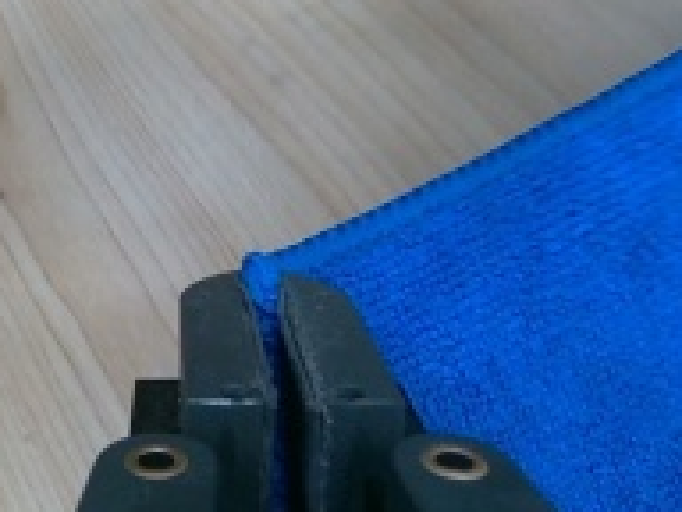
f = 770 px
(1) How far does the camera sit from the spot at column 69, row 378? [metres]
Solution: approximately 0.157 metres
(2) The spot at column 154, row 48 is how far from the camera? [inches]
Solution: approximately 8.5 inches
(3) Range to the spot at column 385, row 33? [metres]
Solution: approximately 0.229 metres
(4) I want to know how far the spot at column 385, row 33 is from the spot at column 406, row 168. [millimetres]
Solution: approximately 50 millimetres
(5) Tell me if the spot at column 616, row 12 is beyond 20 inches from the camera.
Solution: no
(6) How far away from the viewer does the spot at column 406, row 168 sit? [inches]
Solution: approximately 7.9 inches
